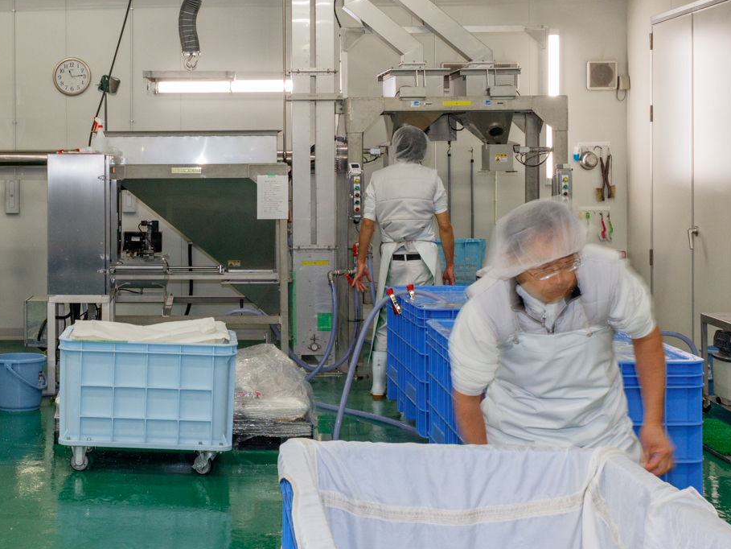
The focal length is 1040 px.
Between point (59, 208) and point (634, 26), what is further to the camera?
point (634, 26)

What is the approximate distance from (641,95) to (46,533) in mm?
6563

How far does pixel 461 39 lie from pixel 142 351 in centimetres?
387

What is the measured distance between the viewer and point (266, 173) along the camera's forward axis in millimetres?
6856

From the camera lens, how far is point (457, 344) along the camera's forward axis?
3.04m

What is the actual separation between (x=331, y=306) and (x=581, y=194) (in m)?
3.03

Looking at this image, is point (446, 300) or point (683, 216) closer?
point (446, 300)

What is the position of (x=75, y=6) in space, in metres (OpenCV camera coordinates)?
(-2.45, -2.28, 8.50)

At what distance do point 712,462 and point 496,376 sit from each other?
3.09 meters

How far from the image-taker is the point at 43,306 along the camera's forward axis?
8.02 m

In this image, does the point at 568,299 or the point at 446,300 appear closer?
the point at 568,299

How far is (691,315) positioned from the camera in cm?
850

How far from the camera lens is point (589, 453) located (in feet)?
8.14

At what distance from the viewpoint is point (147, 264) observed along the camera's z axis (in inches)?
270

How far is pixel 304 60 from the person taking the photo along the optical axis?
7.30 metres

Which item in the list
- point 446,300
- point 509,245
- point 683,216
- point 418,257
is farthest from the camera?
point 683,216

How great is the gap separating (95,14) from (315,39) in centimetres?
233

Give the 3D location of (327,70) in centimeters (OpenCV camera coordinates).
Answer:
(-28, -143, 735)

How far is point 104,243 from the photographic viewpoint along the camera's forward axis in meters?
6.50

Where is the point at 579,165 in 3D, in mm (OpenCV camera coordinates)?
(1723, -939, 9297)

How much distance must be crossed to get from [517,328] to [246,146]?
4304 mm

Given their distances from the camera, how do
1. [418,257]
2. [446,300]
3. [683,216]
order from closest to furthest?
[446,300], [418,257], [683,216]

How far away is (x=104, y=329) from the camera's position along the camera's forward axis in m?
5.03
